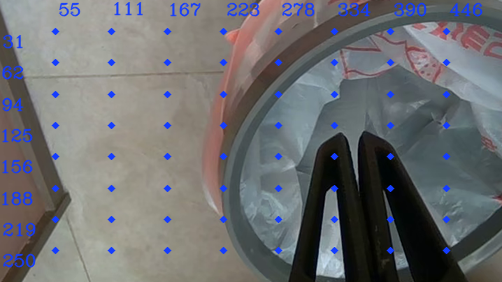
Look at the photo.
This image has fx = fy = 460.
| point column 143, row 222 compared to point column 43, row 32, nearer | point column 43, row 32 |
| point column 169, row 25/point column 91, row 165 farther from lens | point column 91, row 165 |
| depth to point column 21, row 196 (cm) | 59.1 |
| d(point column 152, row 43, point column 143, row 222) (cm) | 27.7 |
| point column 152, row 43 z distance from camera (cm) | 57.5 |
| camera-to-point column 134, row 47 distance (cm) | 57.8 |
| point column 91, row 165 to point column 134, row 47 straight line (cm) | 18.5 |
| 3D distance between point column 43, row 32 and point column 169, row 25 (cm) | 14.5 |
